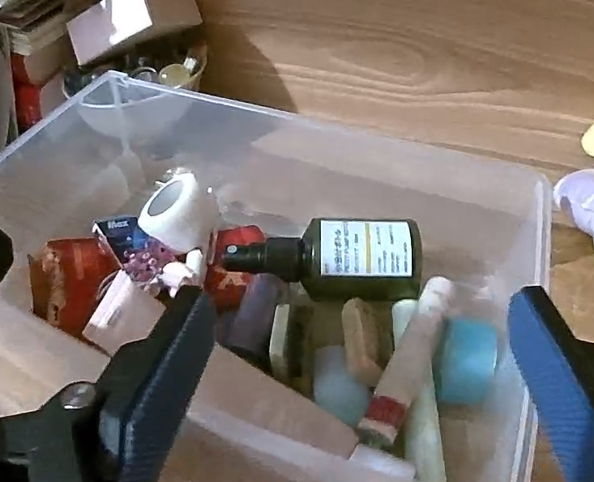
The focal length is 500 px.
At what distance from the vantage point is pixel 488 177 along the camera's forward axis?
22.8 centimetres

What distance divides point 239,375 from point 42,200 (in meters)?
0.151

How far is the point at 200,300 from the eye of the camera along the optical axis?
0.352ft

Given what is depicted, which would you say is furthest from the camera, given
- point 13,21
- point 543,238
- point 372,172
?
point 13,21

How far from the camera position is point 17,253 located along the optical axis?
0.242 meters

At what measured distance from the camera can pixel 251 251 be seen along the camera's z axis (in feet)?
0.804

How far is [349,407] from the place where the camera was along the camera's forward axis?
0.201m

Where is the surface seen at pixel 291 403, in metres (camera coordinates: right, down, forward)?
(-0.003, 0.063, 0.187)

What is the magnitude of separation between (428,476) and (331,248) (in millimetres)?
109

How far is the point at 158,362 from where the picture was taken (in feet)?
0.284

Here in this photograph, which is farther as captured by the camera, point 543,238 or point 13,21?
point 13,21

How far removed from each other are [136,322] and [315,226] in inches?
3.69

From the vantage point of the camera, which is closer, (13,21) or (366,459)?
(366,459)

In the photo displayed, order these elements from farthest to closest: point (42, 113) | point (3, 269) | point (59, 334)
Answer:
point (42, 113)
point (59, 334)
point (3, 269)

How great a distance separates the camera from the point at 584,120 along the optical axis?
304 mm

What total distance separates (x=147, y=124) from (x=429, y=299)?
7.66 inches

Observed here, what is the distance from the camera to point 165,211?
245 millimetres

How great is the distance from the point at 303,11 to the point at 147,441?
316 mm

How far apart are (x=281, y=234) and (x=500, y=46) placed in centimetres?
18.9

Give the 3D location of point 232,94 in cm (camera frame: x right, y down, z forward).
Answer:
(-5.4, -11.6, 38.8)

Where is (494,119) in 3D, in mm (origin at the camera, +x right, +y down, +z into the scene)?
(141, -85, 330)

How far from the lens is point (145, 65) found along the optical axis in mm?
327
